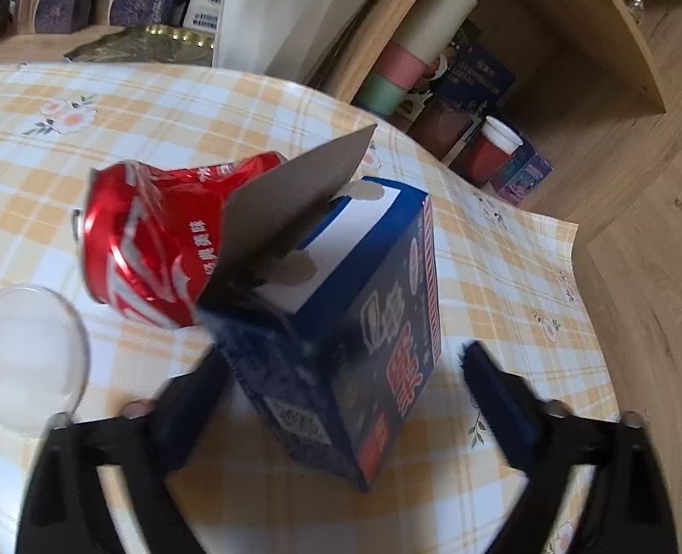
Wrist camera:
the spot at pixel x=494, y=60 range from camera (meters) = 0.440
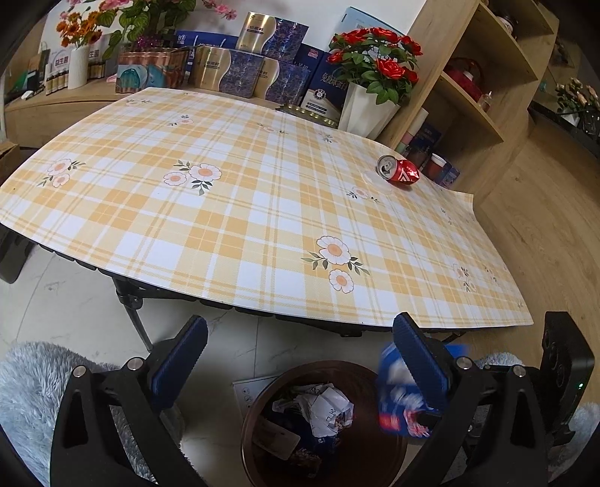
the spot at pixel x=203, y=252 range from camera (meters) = 0.175
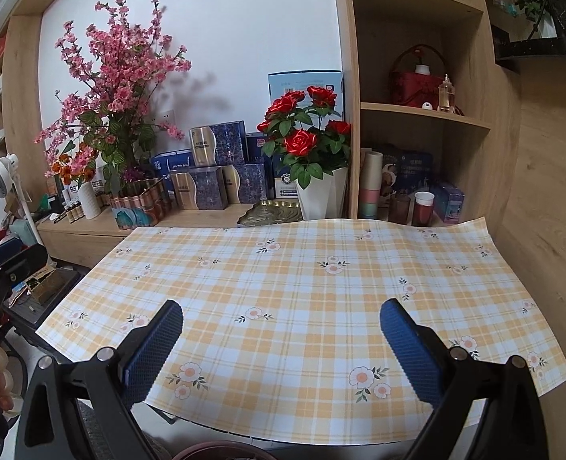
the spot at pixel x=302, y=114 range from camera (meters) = 0.562
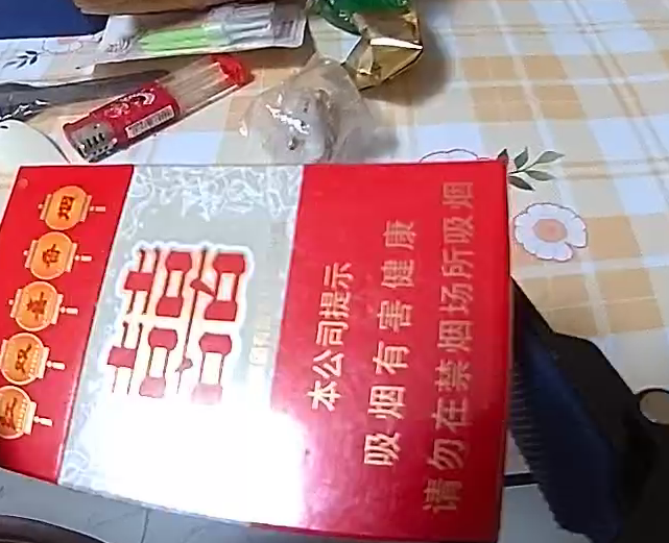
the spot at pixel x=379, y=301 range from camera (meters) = 0.095
